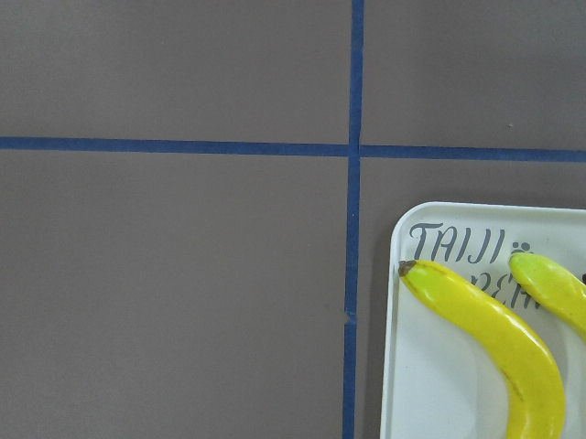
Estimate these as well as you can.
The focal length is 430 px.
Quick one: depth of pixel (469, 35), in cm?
Roughly 34.5 cm from the viewpoint.

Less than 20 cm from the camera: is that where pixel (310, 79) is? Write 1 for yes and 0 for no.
0

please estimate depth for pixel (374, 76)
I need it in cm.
It's roughly 34.4 cm from the lens.

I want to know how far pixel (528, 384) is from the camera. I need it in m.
The depth is 0.329 m.

